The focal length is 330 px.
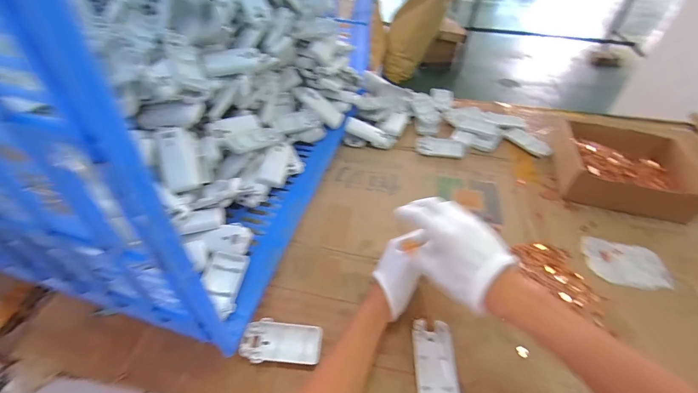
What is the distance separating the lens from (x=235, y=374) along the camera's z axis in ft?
1.322

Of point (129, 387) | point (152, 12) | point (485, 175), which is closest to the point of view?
point (129, 387)

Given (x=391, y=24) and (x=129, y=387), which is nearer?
(x=129, y=387)

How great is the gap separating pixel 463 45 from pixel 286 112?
1.792 metres

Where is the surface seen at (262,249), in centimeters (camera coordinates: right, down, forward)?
(-12.7, 7.7, 48.5)

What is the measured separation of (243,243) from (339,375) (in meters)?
0.213

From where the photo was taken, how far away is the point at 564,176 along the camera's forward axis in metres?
0.594

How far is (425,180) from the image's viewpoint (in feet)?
2.023

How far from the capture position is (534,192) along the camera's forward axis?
1.964 feet

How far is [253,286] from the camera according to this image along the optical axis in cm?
44.3

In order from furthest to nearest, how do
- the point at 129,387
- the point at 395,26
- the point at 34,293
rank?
the point at 395,26
the point at 34,293
the point at 129,387

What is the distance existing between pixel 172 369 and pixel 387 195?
1.331ft

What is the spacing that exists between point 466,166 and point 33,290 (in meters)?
0.712

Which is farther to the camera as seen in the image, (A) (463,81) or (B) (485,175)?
(A) (463,81)

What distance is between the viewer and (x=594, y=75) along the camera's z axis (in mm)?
2302

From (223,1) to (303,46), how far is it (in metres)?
0.158

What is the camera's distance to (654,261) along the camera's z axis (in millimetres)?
504

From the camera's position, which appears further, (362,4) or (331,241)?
(362,4)

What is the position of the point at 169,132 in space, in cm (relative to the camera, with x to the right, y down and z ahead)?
(-25.7, -9.2, 47.2)

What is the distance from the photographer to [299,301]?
0.461 m

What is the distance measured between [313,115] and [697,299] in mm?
659

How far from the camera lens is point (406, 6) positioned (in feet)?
6.473

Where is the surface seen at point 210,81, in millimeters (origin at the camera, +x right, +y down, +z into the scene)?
(-223, -185, 530)
